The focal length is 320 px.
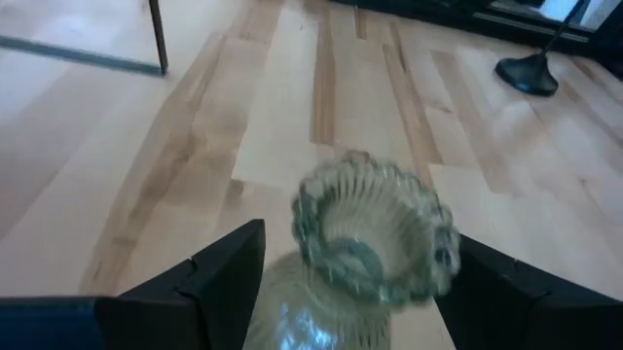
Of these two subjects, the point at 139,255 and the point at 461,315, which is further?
the point at 139,255

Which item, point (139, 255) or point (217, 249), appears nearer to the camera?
point (217, 249)

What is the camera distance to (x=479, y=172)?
0.24 metres

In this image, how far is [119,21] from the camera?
0.28 metres

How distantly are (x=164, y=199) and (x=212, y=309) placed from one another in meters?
0.12

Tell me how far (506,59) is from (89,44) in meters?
0.42

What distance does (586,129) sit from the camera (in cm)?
31.3

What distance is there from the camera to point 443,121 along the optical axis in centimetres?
27.4

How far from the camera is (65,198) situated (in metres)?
0.16

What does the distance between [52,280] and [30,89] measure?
0.14m

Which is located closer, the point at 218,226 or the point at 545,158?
the point at 218,226

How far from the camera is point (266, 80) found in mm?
263

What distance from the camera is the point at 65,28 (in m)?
0.26

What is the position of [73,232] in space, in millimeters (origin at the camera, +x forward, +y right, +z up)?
(150, -116, -27)

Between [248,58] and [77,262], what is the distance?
0.675ft

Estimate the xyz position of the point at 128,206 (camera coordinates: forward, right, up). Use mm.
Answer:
(165, -98, -15)

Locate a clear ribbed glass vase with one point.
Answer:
(365, 242)

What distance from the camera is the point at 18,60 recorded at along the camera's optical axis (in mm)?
221
